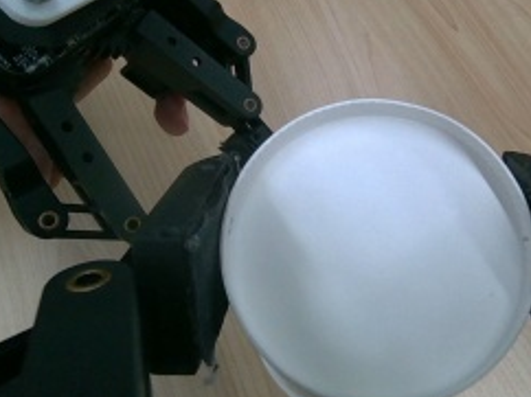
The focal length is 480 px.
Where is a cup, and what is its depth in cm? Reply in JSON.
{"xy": [380, 246], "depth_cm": 8.1}
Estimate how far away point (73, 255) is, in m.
0.274
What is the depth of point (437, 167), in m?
0.085
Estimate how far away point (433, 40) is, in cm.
32.5
